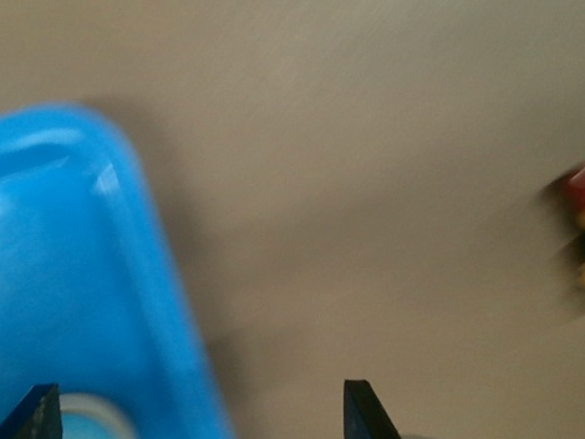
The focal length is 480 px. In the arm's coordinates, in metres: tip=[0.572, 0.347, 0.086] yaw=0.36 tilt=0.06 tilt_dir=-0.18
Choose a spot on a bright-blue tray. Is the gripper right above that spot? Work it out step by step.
Bright-blue tray: pixel (3, 264)
Spot straight below the gripper: (203, 304)
Gap right in the image: about -0.098 m
Gap up in the image: about 0.025 m
Image right, in the arm's axes = (cos(yaw), sin(yaw)) = (cos(0.36), sin(0.36)) = (0.936, 0.352)
Image up, in the arm's axes = (-sin(yaw), cos(yaw)) = (-0.352, 0.936)
Move = gap right * image right + gap up * image up = -0.098 * (0.936, 0.352) + 0.025 * (-0.352, 0.936) = (-0.101, -0.011) m
New position = tip + move = (0.572, 0.347) + (-0.101, -0.011) = (0.471, 0.336) m
Length of the move = sqrt((-0.101)^2 + (-0.011)^2) = 0.102 m
Lined up (within 0.02 m)? 0.102 >= 0.02, so no
